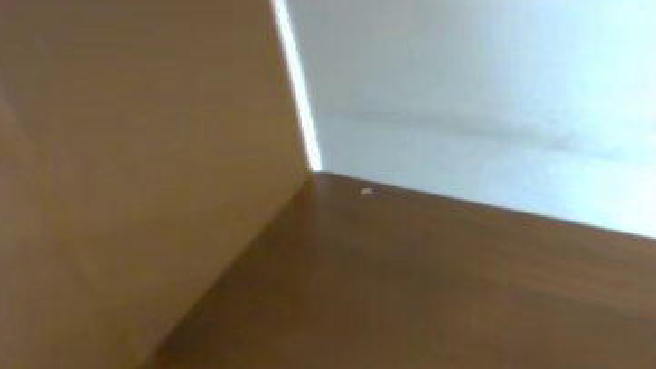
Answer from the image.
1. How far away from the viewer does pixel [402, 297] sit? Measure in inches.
29.2 in
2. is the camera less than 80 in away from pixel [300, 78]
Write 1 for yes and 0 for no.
1
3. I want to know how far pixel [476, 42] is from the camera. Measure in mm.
735 mm
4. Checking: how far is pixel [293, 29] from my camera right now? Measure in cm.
86.7 cm
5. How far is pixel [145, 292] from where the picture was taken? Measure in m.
0.715 m
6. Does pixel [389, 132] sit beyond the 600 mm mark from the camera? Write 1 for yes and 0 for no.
1
